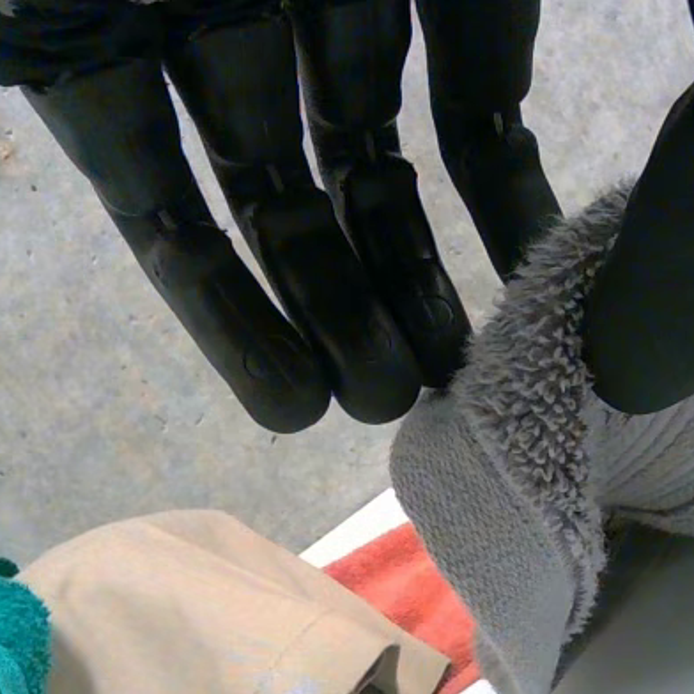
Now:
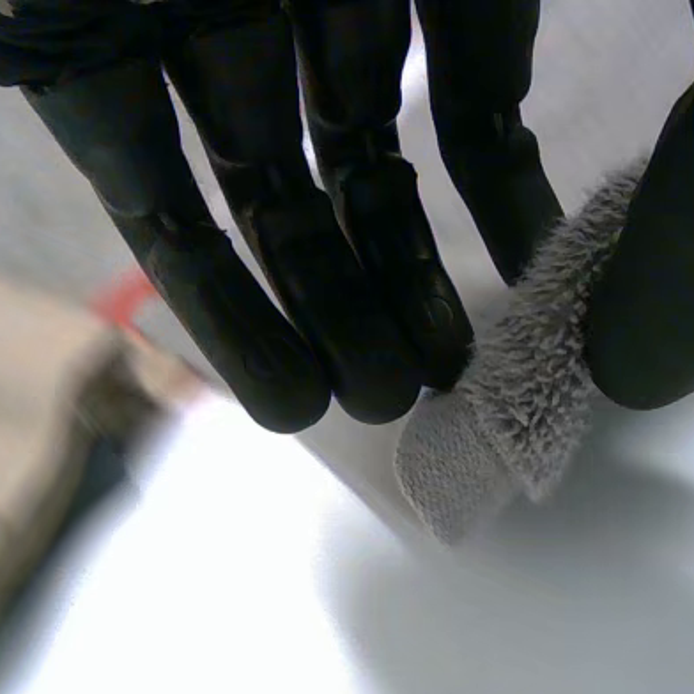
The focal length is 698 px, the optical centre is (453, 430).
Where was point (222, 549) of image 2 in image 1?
out of view
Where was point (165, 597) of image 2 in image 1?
out of view
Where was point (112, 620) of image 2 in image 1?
out of view
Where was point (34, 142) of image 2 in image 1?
hidden
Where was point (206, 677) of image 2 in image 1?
out of view
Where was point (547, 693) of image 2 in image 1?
out of view
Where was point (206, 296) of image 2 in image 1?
on the gripper
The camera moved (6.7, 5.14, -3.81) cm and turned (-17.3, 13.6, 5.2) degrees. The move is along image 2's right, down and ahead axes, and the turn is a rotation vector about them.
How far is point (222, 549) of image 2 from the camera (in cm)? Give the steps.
Match in image 1: out of view, so can't triangulate
Estimated depth ≈ 25.6 cm
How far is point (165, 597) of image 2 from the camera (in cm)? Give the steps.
Match in image 1: out of view, so can't triangulate
Estimated depth ≈ 25.1 cm
